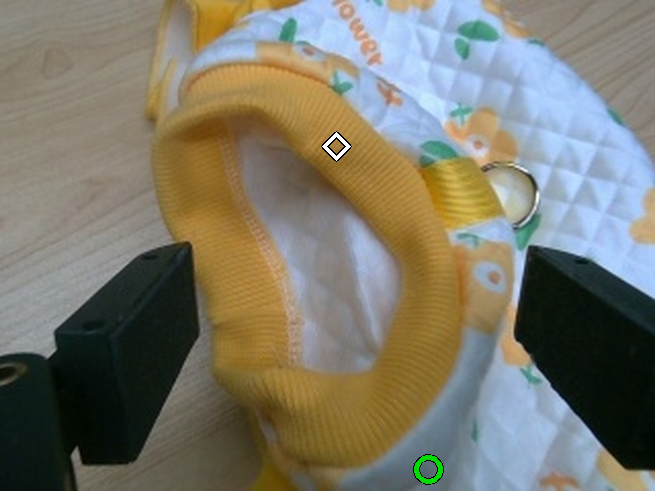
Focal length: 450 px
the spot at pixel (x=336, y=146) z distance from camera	4.6 in
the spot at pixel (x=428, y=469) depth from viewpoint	3.6 in
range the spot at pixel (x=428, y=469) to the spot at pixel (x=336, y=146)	3.1 in
